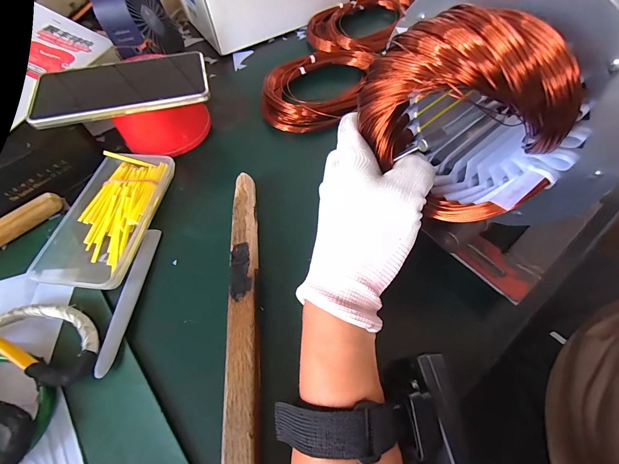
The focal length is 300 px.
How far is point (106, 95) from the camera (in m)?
0.30
